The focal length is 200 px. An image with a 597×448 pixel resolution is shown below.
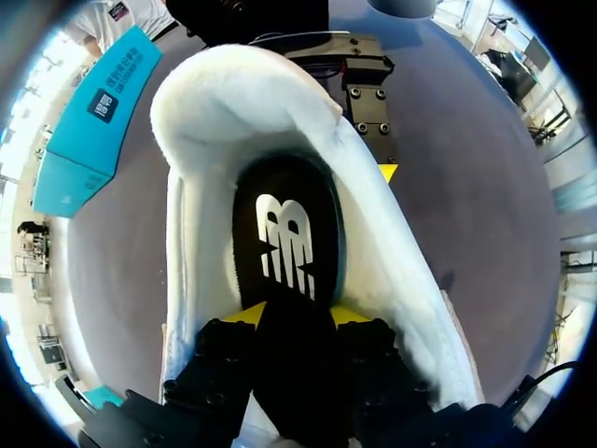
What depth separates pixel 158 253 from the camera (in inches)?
6.27

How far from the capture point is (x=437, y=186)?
5.01 inches

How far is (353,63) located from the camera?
0.068 m

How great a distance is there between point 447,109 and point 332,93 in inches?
4.92

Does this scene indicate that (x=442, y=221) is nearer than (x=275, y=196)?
No

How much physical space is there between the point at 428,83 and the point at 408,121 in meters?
0.083

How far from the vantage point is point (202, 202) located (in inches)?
2.82

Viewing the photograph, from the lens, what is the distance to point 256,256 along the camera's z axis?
10.2cm

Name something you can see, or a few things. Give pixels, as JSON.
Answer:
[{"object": "black insole", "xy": [284, 243]}]

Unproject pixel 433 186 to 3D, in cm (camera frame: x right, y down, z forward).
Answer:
(10.9, -3.4, 12.8)

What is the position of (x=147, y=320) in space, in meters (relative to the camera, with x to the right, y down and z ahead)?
(-0.165, 0.102, 0.154)

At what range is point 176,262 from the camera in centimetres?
6.2

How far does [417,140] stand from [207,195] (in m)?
0.164

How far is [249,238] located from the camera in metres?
0.101

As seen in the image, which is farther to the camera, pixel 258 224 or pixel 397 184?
pixel 397 184

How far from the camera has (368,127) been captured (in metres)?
0.083

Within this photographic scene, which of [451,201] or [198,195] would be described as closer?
[198,195]
